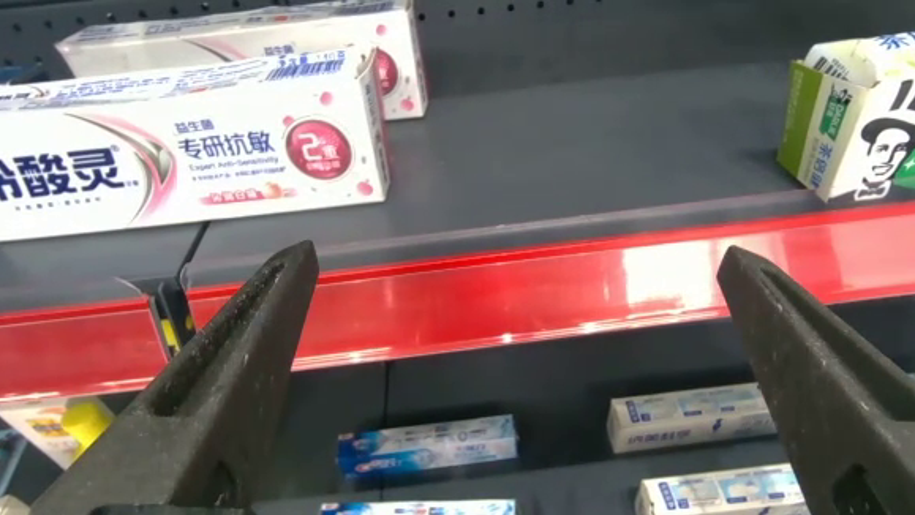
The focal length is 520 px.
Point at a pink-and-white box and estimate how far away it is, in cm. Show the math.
Pixel: (240, 139)
Endpoints: (166, 69), (183, 222)
Apparent size = √((183 - 166)² + (222 - 69)²) = 154 px
Actual size ≈ 6.9 cm
Depth = focal length · actual size / apparent size = 520 · 6.9 / 154 = 23.3 cm
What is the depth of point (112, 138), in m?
0.216
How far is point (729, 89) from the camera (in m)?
0.309
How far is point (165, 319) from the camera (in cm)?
21.4
